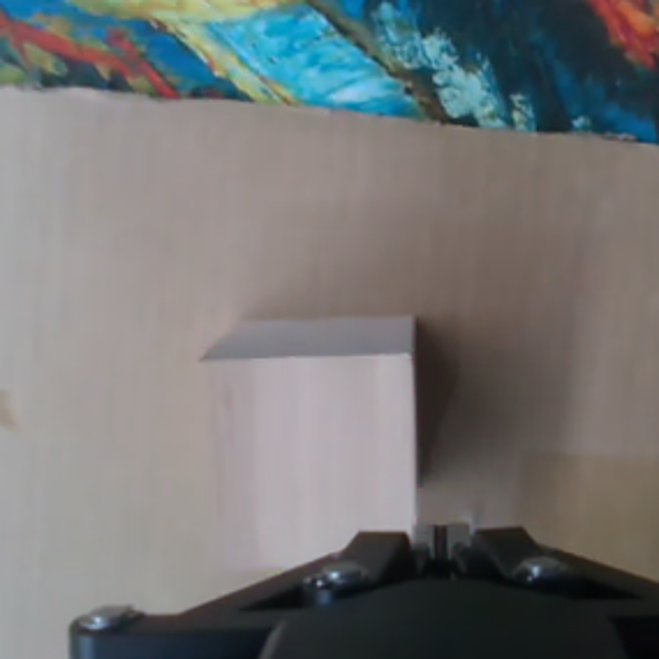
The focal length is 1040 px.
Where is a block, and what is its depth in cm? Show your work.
Position in the image: (313, 438)
Edge pixels: (209, 450), (414, 444)
Span in the image = sqrt((414 - 209)**2 + (450 - 444)**2) = 205 px
Real span ~ 5.7 cm
Distance from the camera = focal length * real span / span in the image = 1040 * 5.7 / 205 = 28.9 cm
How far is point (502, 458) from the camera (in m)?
0.355
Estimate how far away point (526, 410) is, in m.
0.352
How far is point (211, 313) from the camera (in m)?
0.344
